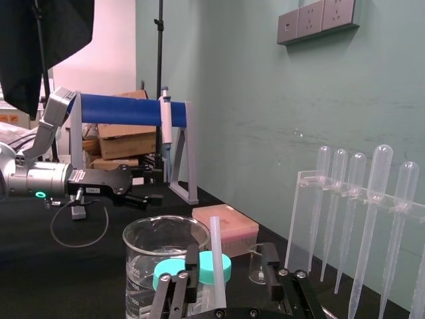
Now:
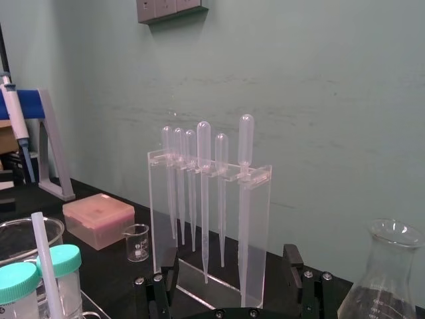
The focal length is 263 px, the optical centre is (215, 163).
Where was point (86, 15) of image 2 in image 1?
[227, 39]
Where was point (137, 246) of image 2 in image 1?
[261, 267]
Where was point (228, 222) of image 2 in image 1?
[350, 263]
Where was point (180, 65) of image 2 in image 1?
[315, 85]
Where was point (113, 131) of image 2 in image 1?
[234, 146]
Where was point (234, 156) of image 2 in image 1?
hidden
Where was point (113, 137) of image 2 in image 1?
[233, 152]
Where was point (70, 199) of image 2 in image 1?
[194, 203]
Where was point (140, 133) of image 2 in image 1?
[260, 151]
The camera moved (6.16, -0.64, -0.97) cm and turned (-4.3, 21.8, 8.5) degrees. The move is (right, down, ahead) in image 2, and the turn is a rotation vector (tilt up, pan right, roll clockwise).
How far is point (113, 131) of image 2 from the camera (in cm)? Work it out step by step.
Same point in image 1: (234, 146)
Lens distortion: small
Corrected for the turn = (234, 146) rotated by (4.3, -21.8, -8.5) degrees = (127, 130)
Shift in x = 127 - 113 = 14 px
Pixels from centre = 127 - 215 = -88 px
Depth = (focal length * move right - pixels from centre * move ahead) / shift = (263 * 6.16 - (-88) * (-0.97)) / 14 = (1620.08 - 85.36) / 14 = 1534.72 / 14 = 109.6 cm
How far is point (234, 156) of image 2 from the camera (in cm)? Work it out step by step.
Same point in image 1: hidden, so can't triangulate
Depth ≈ 76.2 cm
